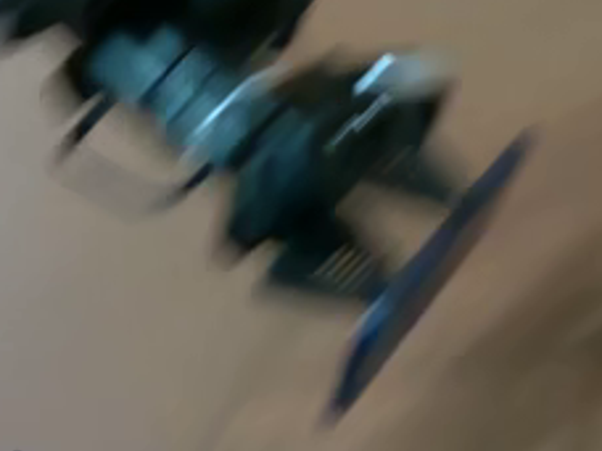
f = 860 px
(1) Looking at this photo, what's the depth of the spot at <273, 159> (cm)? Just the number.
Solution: 37.0
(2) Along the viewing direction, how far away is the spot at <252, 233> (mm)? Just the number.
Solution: 411
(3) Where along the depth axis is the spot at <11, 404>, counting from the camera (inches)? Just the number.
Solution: 38.1
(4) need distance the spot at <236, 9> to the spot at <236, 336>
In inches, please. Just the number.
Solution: 26.2
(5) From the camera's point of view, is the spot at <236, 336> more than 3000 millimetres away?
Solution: No
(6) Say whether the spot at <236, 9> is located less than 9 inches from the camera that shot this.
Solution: No
